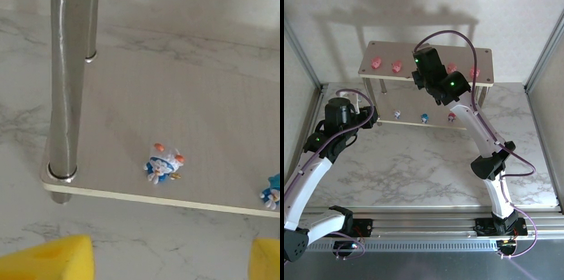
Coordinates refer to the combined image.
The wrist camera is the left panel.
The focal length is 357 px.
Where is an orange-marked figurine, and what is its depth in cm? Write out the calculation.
Pixel: (164, 165)
Edges: (149, 160), (176, 171)
Size in pixels = sqrt((176 - 149)**2 + (171 - 160)**2) = 29 px
Physical size ~ 2.8 cm
Depth = focal length * physical size / size in pixels = 357 * 2.8 / 29 = 34.5 cm
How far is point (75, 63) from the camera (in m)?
0.224
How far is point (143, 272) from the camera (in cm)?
38.4
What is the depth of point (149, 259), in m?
0.394
